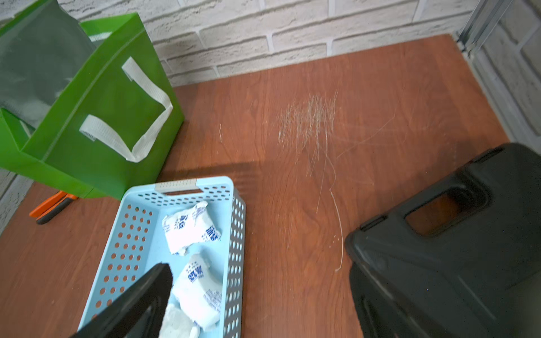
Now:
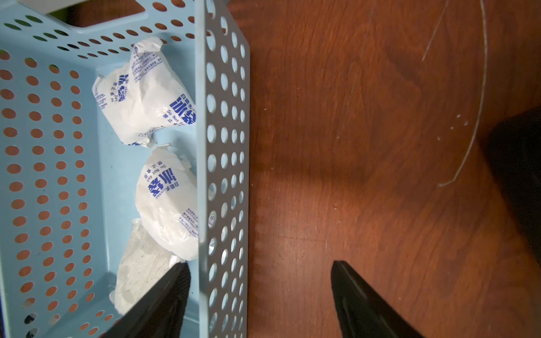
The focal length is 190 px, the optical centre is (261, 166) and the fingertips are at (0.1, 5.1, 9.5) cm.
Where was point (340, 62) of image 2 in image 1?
[285, 212]
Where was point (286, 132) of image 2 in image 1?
[263, 245]
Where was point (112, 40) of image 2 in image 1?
[181, 200]
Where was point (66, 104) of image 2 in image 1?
[142, 229]
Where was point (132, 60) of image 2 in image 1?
[193, 210]
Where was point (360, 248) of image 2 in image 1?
[306, 314]
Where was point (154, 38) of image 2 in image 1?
[205, 201]
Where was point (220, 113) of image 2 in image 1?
[233, 235]
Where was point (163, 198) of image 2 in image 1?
[196, 282]
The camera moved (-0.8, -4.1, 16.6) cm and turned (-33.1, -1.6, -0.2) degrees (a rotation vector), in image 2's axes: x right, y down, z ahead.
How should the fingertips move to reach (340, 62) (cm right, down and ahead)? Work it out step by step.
In image 1: (285, 212)
Lens distortion: small
Without the rotation = (285, 212) rotated by (33.1, 1.6, 0.2) degrees = (291, 99)
Shift in x = 291 − 340 = -49 px
Pixels from centre = 291 − 261 = 30 px
Depth = (focal length × move right − pixels from centre × move ahead) / shift = (190 × (-0.8) − 30 × 16.6) / (-49) = (-152 − 498) / (-49) = -650 / (-49) = 13.3 cm
Right of the camera ≈ 5.6 cm
Down from the camera ≈ -6.8 cm
From the fingertips = (right, down, depth) − fingertips = (5.6, -6.8, 13.3) − (0.1, 5.1, 9.5) = (5.5, -11.9, 3.8) cm
Between the fingers? no
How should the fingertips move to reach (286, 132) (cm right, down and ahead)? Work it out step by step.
In image 1: (263, 245)
Lens distortion: small
Without the rotation = (263, 245) rotated by (33.1, 1.6, 0.2) degrees = (268, 131)
Shift in x = 268 − 286 = -18 px
Pixels from centre = 268 − 261 = 7 px
Depth = (focal length × move right − pixels from centre × move ahead) / shift = (190 × (-0.8) − 7 × 16.6) / (-18) = (-152 − 116.2) / (-18) = -268.2 / (-18) = 14.9 cm
Right of the camera ≈ 2.0 cm
Down from the camera ≈ -2.5 cm
From the fingertips = (right, down, depth) − fingertips = (2.0, -2.5, 14.9) − (0.1, 5.1, 9.5) = (1.9, -7.6, 5.4) cm
Between the fingers? no
